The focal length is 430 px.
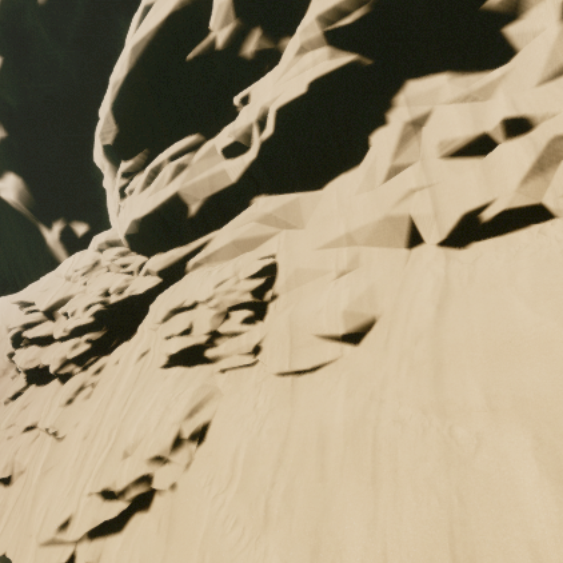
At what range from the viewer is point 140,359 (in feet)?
48.0

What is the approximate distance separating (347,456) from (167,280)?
11.3 metres

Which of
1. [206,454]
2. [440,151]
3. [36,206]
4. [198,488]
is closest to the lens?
[198,488]

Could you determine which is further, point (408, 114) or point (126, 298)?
point (126, 298)

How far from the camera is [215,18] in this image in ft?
49.6

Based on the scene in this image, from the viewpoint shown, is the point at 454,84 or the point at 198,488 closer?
the point at 198,488

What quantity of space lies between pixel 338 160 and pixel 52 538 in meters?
13.7

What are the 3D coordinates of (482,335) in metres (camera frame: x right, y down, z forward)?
(3.63, 1.00, 8.36)

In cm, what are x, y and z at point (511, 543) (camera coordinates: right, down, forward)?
(280, 324, 562)

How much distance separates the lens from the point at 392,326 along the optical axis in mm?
10079

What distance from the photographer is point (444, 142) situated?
11353mm

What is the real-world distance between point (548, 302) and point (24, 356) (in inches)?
711

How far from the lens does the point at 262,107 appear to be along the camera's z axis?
1388 cm

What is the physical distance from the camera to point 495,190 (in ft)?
34.2

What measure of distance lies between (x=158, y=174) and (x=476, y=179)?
11727mm

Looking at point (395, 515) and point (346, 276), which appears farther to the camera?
point (346, 276)

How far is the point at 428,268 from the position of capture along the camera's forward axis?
10.7 metres

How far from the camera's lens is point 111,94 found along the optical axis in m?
17.3

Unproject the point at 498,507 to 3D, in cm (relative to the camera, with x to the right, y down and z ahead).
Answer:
(283, 301, 603)

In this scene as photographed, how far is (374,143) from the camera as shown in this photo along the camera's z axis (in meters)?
12.6

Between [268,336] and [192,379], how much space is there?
2.62 meters

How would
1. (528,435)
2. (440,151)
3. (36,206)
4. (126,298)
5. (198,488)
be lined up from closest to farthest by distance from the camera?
(528,435)
(198,488)
(440,151)
(126,298)
(36,206)

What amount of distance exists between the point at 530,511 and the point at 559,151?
24.5 feet
